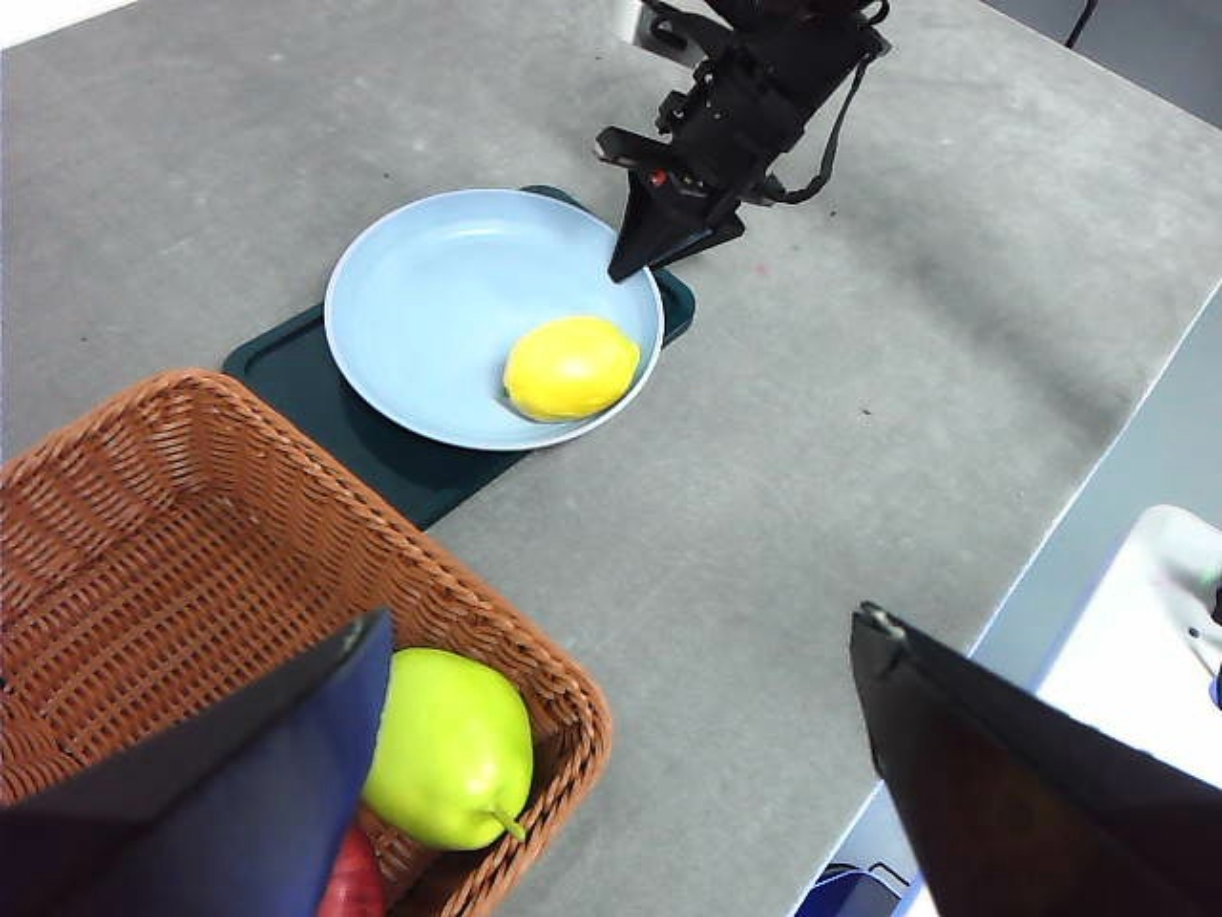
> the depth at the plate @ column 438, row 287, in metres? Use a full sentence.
From the viewpoint of this photo, the plate @ column 438, row 287 is 0.569 m away.
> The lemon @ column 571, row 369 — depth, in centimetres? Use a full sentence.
The range from the camera to the lemon @ column 571, row 369 is 48.6 cm.
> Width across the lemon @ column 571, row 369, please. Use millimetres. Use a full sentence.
The real-world width of the lemon @ column 571, row 369 is close to 76 mm.
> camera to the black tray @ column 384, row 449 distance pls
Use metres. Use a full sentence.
The black tray @ column 384, row 449 lies at roughly 0.497 m from the camera.
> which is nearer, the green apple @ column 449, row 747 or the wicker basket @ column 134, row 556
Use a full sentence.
Between the green apple @ column 449, row 747 and the wicker basket @ column 134, row 556, the lens is nearest to the green apple.
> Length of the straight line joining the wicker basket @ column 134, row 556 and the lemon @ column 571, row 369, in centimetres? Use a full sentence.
The distance separating the wicker basket @ column 134, row 556 and the lemon @ column 571, row 369 is roughly 24.3 cm.
